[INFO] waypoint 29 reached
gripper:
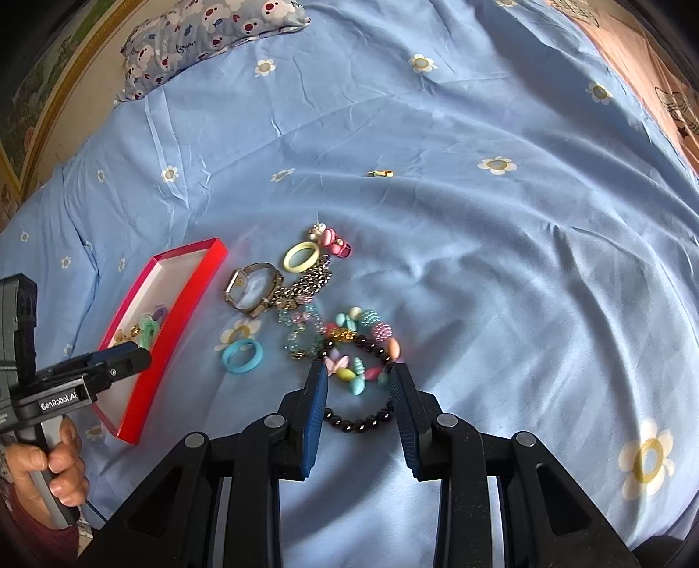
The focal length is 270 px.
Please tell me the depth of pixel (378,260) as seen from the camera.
221 millimeters

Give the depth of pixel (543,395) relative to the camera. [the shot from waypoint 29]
105 millimeters

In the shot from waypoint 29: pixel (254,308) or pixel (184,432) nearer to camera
pixel (184,432)

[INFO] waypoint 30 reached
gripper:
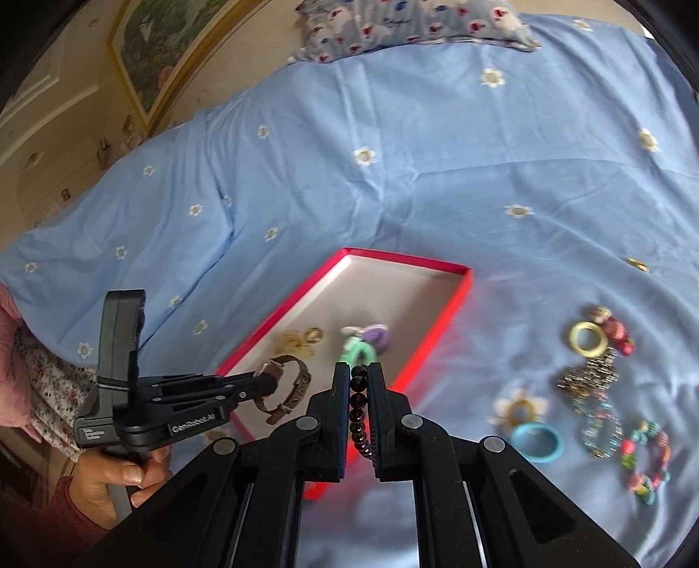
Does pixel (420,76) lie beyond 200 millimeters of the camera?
yes

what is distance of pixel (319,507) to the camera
161 millimeters

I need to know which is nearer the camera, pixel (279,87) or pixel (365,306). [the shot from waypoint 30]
pixel (365,306)

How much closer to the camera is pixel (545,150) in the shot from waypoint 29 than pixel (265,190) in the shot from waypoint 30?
447 millimeters

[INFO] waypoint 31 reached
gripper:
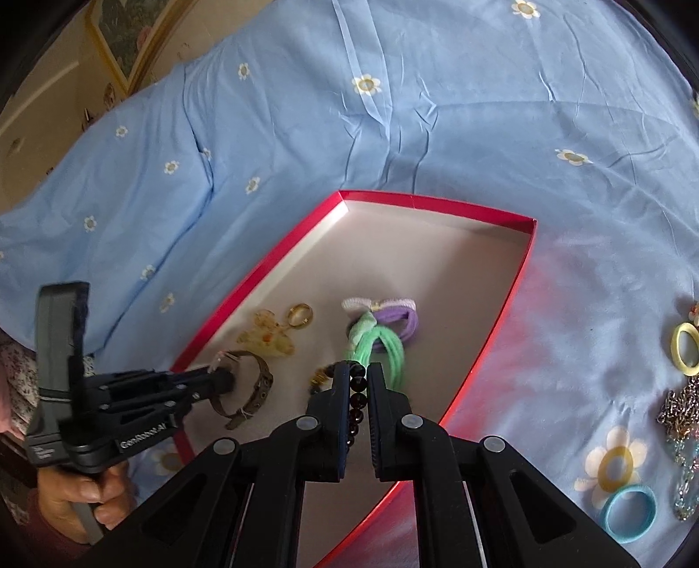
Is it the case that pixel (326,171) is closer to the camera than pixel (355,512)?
no

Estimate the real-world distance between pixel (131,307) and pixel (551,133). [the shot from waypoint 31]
878 millimeters

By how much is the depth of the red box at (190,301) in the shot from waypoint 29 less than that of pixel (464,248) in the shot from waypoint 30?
46 millimeters

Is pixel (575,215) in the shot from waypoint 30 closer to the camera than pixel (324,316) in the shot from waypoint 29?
no

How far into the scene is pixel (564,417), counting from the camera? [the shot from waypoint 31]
94 millimeters

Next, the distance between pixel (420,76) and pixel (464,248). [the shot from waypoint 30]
393 millimeters

